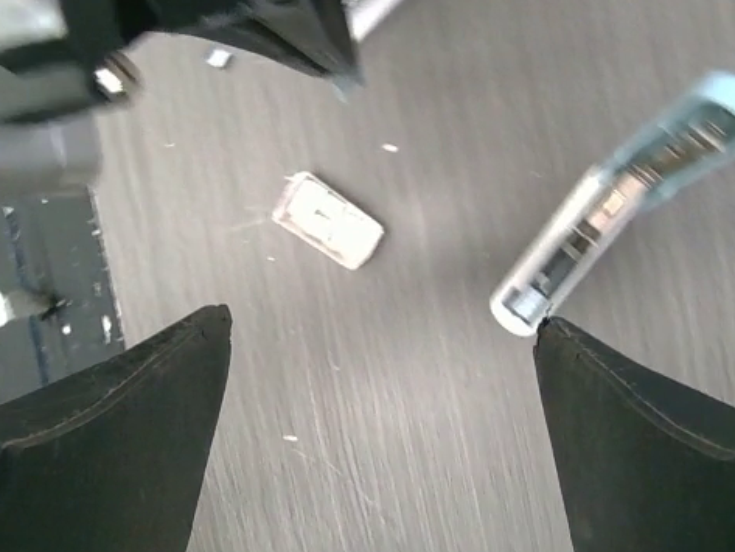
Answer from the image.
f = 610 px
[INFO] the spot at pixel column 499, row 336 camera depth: 351 millimeters
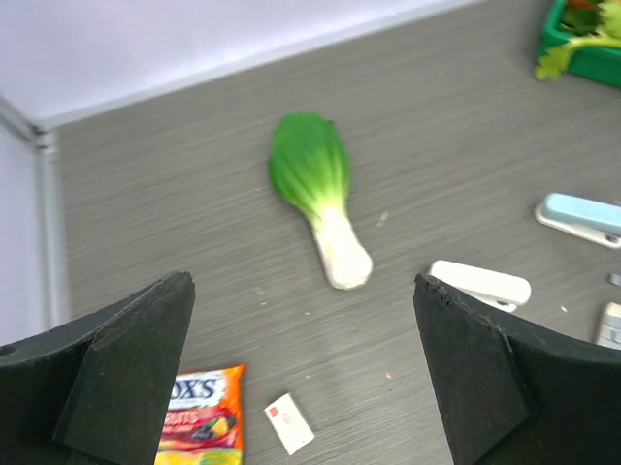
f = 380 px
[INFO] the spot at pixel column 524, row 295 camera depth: 406 millimeters
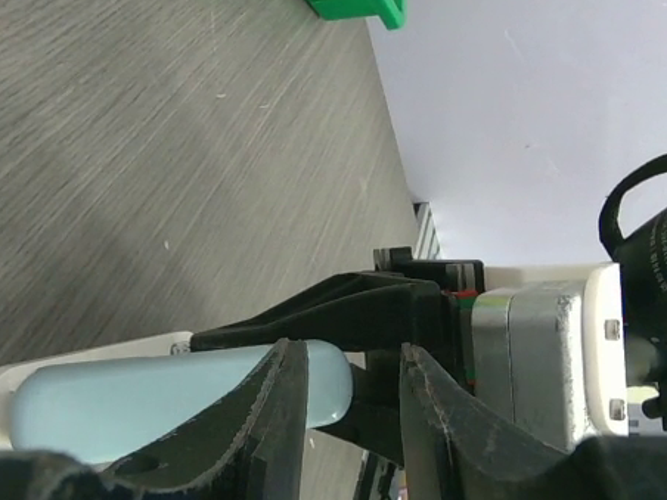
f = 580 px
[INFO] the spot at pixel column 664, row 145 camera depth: 616 millimeters
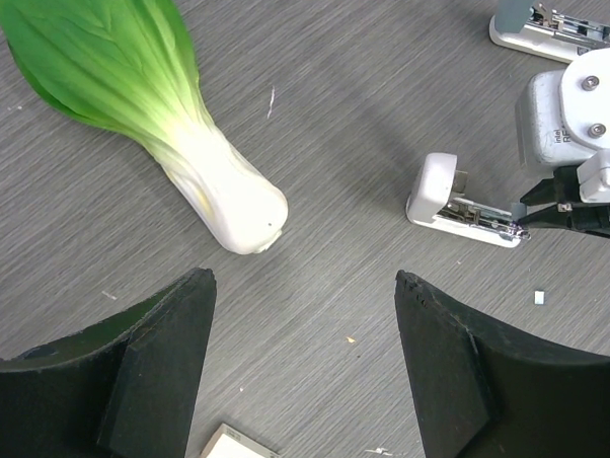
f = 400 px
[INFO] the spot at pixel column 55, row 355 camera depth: 71 millimeters
